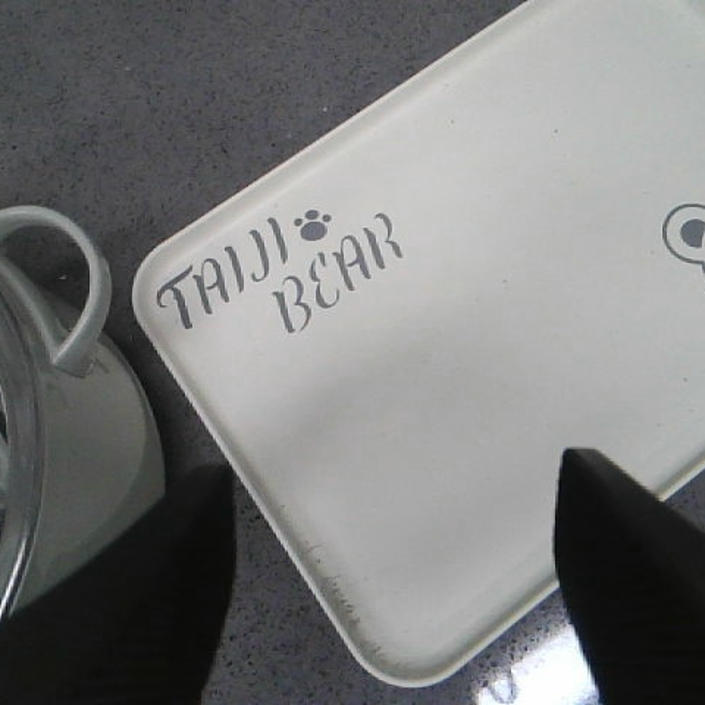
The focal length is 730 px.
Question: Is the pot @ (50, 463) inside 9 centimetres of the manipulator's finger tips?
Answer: No

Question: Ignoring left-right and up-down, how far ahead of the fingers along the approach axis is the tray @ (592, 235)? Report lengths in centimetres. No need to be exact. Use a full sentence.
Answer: The along-axis distance from the fingertips to the tray @ (592, 235) works out to 29 centimetres.

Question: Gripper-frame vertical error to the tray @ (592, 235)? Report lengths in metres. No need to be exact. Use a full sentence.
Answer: For the arm to point straight at the tray @ (592, 235), its up/down shift in the gripper frame is 0.03 metres down.

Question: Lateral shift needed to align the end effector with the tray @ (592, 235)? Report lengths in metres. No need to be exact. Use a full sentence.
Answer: The lateral shift required before the jaws line up with the tray @ (592, 235) is 0.11 metres to the right.

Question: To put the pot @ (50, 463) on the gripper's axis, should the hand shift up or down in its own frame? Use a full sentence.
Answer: To aim directly at the pot @ (50, 463), the end effector must shift, in its own frame, down.

